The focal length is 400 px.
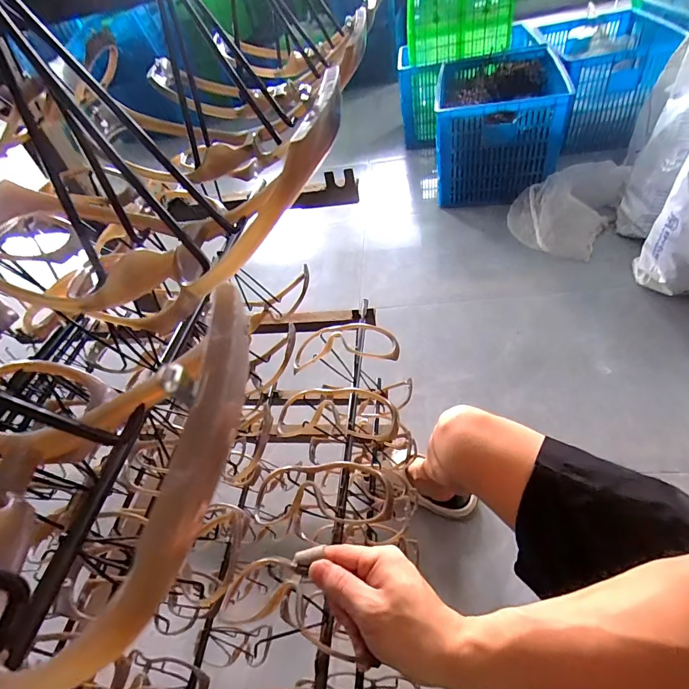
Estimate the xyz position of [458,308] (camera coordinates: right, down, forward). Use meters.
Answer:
(0.332, -0.106, 1.174)

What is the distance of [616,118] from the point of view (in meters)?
1.682

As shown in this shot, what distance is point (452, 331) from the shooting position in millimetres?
1120

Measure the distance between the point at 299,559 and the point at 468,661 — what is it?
0.139 metres

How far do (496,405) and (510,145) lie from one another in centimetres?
92.8

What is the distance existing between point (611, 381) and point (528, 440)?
698mm

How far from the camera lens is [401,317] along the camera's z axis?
3.779 ft

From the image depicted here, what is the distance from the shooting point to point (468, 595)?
702 mm

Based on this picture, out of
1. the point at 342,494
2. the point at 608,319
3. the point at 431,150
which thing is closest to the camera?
the point at 342,494

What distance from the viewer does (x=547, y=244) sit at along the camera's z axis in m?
1.285

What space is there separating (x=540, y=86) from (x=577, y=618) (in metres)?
1.897

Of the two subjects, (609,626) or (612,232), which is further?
(612,232)

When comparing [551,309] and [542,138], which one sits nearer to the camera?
[551,309]

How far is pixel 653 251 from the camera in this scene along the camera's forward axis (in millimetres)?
1070

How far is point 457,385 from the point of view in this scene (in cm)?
101.6

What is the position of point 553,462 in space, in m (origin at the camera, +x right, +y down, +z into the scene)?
(0.215, 0.121, 0.412)

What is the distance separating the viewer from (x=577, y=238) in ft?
4.173

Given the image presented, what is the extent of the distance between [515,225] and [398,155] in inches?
38.55

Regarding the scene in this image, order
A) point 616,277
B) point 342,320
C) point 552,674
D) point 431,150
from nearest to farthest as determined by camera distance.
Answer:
point 552,674 → point 342,320 → point 616,277 → point 431,150

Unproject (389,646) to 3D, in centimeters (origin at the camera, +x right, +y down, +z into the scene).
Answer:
(3.0, 20.6, 27.4)

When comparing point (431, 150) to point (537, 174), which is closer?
point (537, 174)

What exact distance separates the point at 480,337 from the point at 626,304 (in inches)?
16.19

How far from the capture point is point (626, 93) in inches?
64.25
